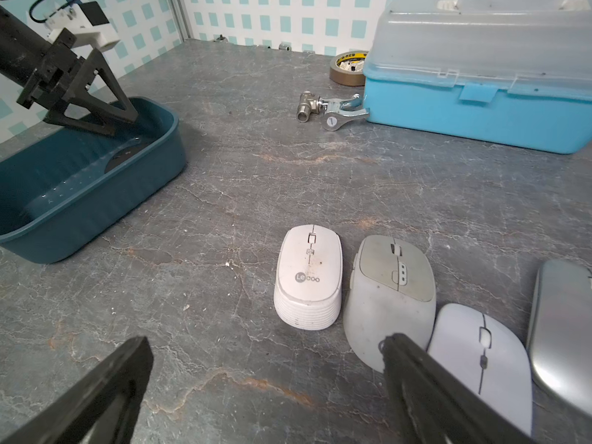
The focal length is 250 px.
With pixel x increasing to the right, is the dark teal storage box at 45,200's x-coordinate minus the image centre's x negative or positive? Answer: Negative
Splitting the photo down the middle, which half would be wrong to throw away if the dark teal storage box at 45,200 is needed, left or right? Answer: Left
